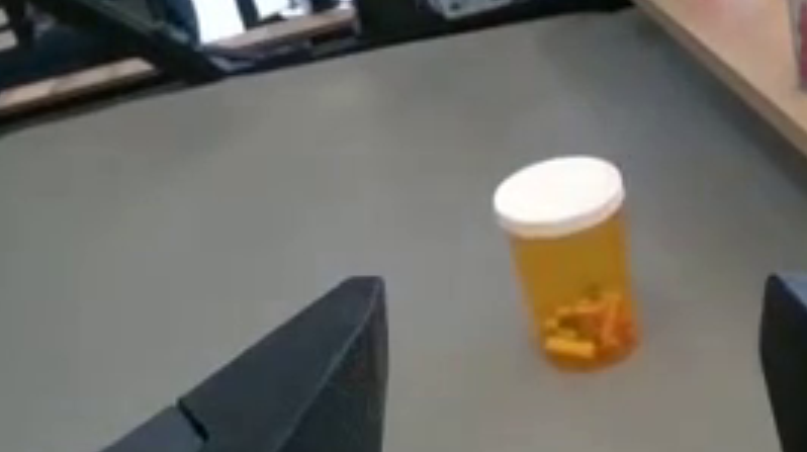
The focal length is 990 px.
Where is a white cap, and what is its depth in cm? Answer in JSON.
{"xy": [559, 195], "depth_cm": 33.8}
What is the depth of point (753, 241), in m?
0.40
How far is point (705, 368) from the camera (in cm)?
33.9
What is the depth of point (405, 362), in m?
0.38
